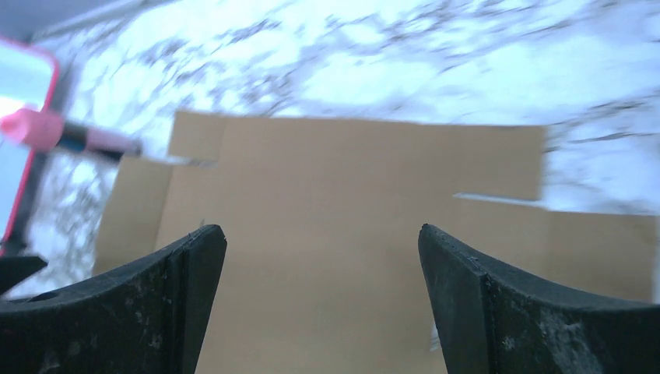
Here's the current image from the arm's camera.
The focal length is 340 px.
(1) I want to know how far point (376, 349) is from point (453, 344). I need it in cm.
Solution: 18.4 cm
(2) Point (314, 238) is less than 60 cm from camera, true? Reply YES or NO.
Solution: YES
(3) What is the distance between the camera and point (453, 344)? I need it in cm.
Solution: 10.7 cm
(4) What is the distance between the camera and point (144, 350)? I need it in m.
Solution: 0.086 m
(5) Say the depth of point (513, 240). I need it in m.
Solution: 0.248 m
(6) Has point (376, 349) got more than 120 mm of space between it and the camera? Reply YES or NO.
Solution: YES
